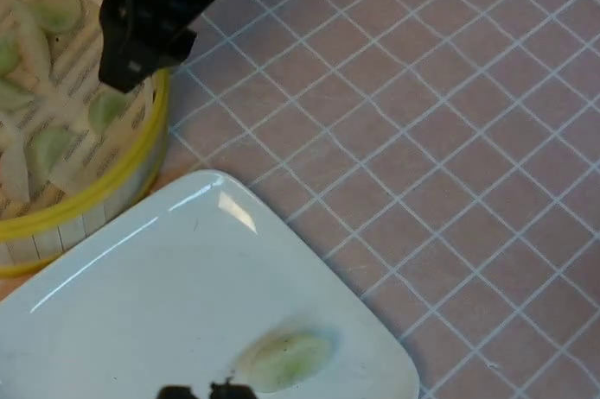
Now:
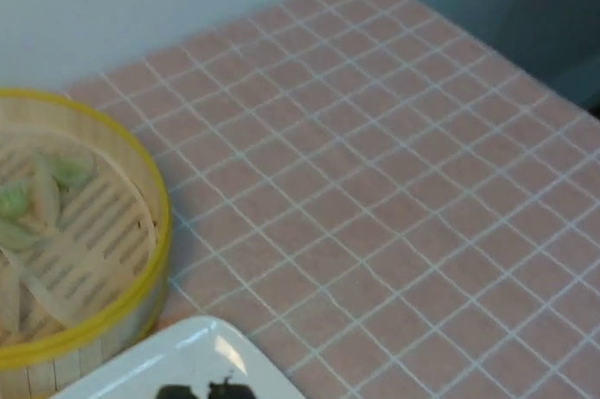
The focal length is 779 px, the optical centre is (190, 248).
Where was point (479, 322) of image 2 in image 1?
[485, 156]
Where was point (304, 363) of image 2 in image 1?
[306, 208]
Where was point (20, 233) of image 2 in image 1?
[11, 92]
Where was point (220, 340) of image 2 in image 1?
[223, 196]
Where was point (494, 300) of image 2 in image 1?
[502, 131]
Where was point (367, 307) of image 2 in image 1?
[372, 147]
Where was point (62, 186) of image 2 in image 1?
[51, 36]
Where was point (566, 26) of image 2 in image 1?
out of view
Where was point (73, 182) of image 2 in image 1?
[61, 30]
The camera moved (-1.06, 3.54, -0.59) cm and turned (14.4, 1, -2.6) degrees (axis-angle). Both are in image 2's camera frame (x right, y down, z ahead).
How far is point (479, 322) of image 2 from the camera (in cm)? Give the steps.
In image 1: (485, 156)
Lens distortion: small
With the camera's turn undone = (485, 156) rotated by (-14.4, -1, 2.6) degrees = (470, 366)
Parallax in y = 366 - 322 = 44 px
Pixels from centre = 366 - 248 = 118 px
Depth = (focal length * move down - pixels from centre * move ahead) / parallax = (779 * 3.54 - 118 * (-0.59)) / 44 = (2757.66 - (-69.62)) / 44 = 2827.28 / 44 = 64.3 cm
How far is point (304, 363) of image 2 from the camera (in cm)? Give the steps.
In image 1: (306, 208)
Lens distortion: small
With the camera's turn undone = (306, 208) rotated by (-14.4, -1, 2.6) degrees = (291, 411)
Parallax in y = 411 - 363 = 48 px
Pixels from centre = 411 - 248 = 163 px
Depth = (focal length * move down - pixels from centre * move ahead) / parallax = (779 * 3.54 - 163 * (-0.59)) / 48 = (2757.66 - (-96.17)) / 48 = 2853.83 / 48 = 59.5 cm
